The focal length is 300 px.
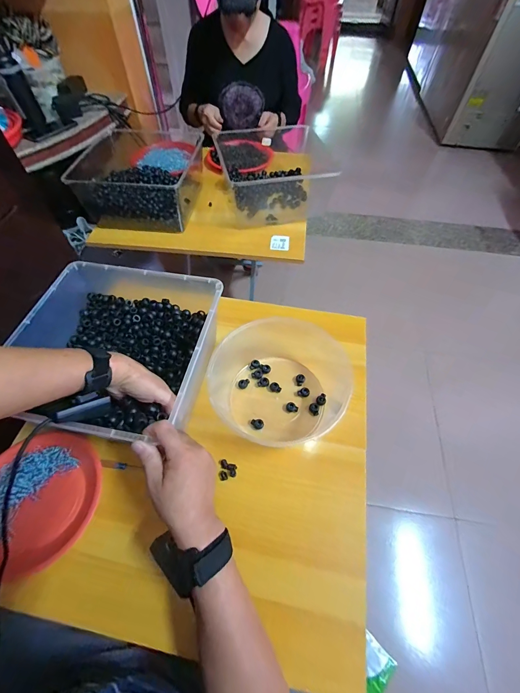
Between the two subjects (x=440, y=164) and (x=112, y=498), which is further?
(x=440, y=164)

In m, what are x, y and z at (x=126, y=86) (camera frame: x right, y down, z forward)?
(-0.520, -1.012, 1.171)

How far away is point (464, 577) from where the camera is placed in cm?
79.2

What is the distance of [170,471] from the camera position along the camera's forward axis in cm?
34.9

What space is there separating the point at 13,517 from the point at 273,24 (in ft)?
4.875

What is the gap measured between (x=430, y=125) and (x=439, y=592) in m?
2.621

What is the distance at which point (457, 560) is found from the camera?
0.823m

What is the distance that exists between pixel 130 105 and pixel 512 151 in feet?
7.467

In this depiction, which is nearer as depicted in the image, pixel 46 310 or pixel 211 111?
pixel 46 310

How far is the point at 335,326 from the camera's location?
0.660 metres

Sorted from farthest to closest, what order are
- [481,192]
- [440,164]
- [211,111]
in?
[440,164] > [481,192] > [211,111]

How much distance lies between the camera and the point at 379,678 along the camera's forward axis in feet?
2.173

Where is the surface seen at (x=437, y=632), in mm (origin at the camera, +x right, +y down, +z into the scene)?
(474, 765, 805)

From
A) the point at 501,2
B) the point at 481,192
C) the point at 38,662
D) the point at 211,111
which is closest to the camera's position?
the point at 38,662

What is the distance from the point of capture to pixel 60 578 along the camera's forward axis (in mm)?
432

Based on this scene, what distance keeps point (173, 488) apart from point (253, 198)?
0.845 meters

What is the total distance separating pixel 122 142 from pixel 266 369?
1.219m

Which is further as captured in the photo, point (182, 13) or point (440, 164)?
point (440, 164)

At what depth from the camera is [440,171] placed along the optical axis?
2.207 metres

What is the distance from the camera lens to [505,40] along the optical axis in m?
1.532

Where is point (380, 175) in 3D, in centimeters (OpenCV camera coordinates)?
(94.7, -133.8, 236.2)

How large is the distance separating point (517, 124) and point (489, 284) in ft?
4.051

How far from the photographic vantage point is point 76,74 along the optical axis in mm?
1176
